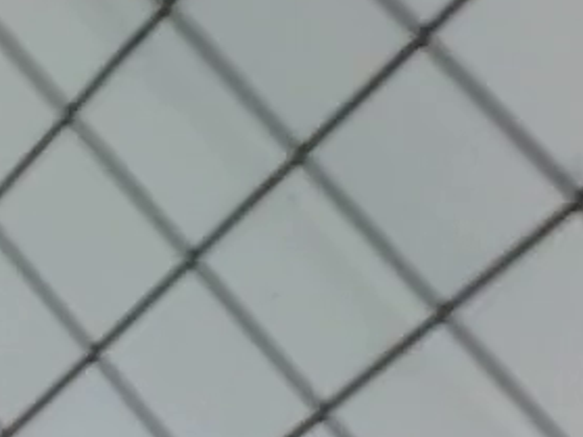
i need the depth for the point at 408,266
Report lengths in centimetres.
31.9 centimetres
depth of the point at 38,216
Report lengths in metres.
0.358 metres
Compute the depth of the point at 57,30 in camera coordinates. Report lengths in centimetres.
34.5 centimetres
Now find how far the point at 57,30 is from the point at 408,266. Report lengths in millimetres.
116 millimetres
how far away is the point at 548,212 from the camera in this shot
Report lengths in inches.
12.0 inches
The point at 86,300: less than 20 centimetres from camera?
no
